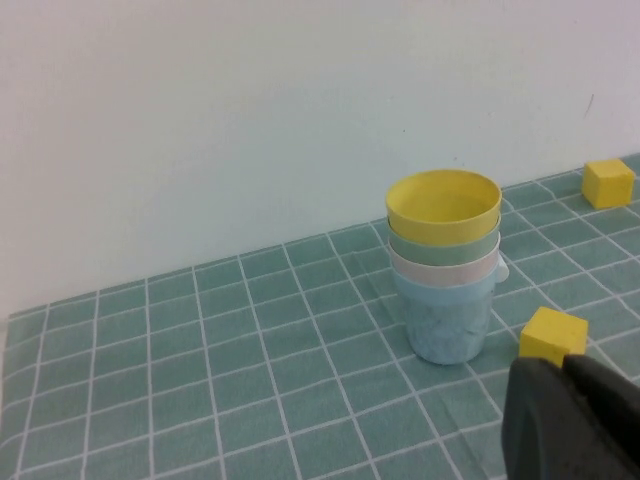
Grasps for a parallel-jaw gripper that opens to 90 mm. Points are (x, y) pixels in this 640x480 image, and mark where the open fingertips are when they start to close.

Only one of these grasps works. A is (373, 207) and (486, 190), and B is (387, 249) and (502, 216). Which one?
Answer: B

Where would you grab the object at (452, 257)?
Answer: [[380, 231], [508, 225]]

